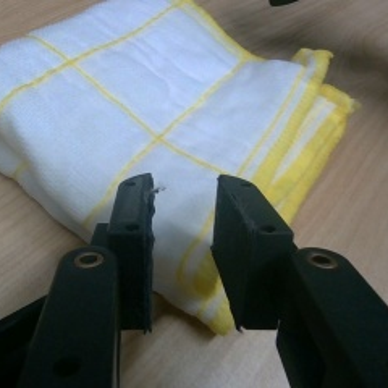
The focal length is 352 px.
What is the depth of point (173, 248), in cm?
10.0
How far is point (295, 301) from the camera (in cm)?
6.7
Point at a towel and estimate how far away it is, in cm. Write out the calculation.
Pixel: (149, 105)
Endpoints: (5, 44), (299, 208)
Size in the image = √((299 - 5)² + (208 - 44)²) = 337 px
Physical size ≈ 13.3 cm
Distance = focal length · physical size / size in the image = 352 · 13.3 / 337 = 13.9 cm
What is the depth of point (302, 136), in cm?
15.6
